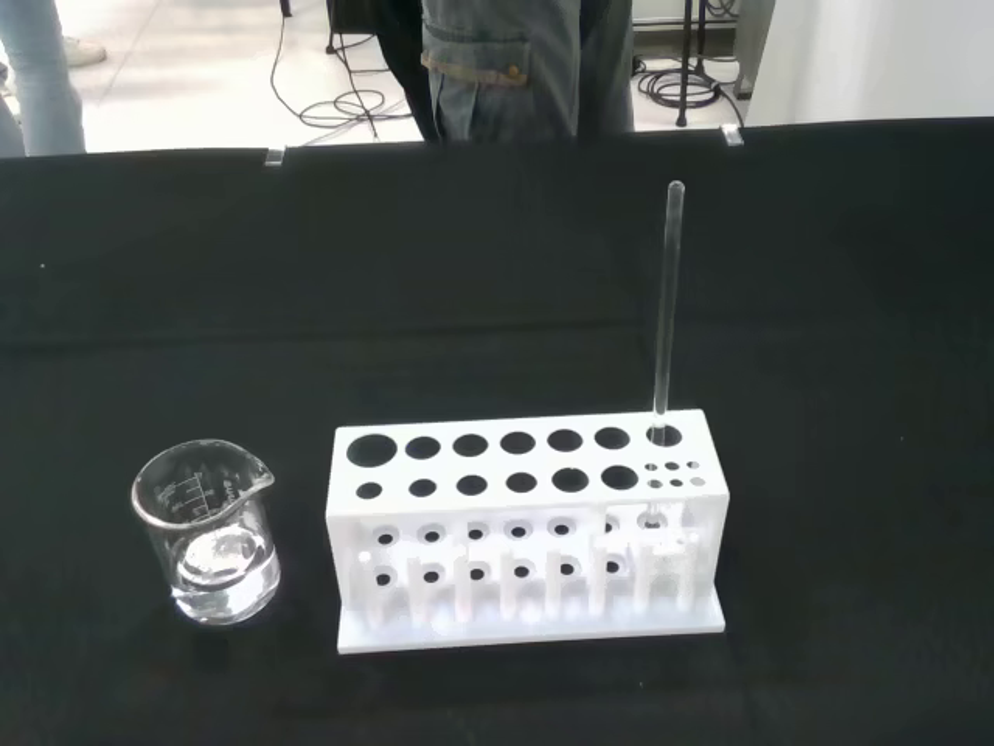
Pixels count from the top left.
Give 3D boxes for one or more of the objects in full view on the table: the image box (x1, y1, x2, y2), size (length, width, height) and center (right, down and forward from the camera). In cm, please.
- white test tube rack: [326, 410, 728, 653]; [22.7, 9.8, 9.0]; [1.8, 9.6, 57.5] cm
- glass beaker: [130, 440, 280, 625]; [7.4, 6.5, 9.0]; [-17.1, 10.1, 57.3] cm

